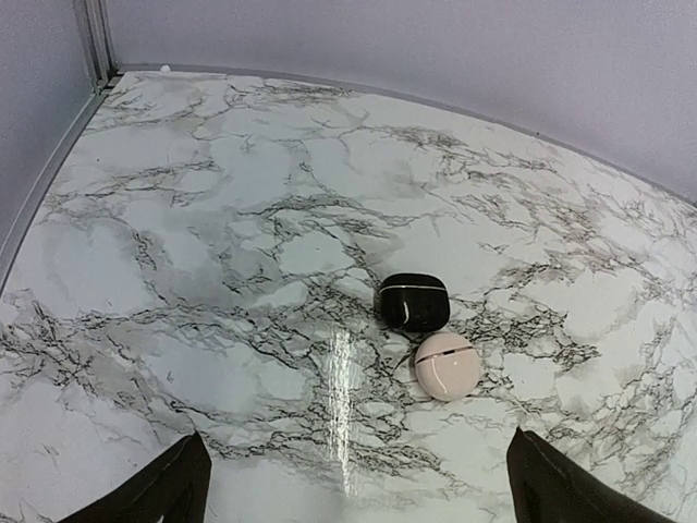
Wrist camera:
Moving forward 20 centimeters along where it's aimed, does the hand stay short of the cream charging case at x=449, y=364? No.
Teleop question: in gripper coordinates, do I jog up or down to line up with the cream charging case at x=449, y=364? Down.
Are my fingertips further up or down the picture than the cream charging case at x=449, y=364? Down.
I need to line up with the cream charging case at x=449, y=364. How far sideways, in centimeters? Right: 6 centimeters.
